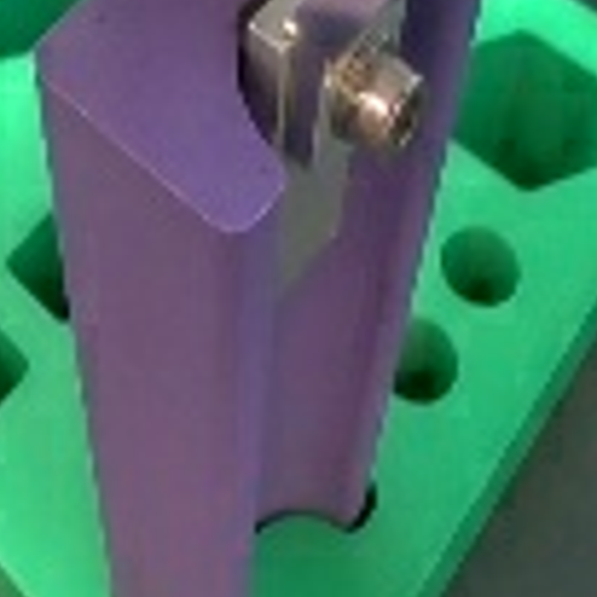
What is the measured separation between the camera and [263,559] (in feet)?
0.711

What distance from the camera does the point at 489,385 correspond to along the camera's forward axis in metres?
0.244

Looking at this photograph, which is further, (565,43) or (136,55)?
(565,43)

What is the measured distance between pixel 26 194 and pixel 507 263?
141mm

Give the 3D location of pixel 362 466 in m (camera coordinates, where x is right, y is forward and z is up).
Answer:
(0.014, 0.212, -0.029)

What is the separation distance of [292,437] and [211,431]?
0.233 feet

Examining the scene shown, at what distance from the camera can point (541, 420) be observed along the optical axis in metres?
0.281

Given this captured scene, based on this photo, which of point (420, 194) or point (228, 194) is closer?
point (228, 194)

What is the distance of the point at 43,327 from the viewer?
24.2cm

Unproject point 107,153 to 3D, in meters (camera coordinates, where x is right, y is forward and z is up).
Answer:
(-0.025, 0.115, 0.014)

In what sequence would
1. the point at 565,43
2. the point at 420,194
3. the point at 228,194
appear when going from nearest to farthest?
1. the point at 228,194
2. the point at 420,194
3. the point at 565,43

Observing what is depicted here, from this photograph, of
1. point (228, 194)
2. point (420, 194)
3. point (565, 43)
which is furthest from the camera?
point (565, 43)

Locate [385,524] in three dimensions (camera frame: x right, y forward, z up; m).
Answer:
(0.021, 0.223, -0.041)

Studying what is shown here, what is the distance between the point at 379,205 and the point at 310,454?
61mm

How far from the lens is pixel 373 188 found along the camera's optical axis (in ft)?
0.528

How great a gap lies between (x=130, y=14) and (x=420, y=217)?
6.6 centimetres

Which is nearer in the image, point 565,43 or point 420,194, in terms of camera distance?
point 420,194

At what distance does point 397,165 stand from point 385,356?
4.2cm

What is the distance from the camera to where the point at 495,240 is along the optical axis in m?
0.271

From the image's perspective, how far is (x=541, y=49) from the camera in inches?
12.24

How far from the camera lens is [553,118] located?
32.0 centimetres

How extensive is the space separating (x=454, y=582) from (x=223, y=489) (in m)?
0.145

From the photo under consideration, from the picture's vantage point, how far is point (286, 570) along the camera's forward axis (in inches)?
8.48
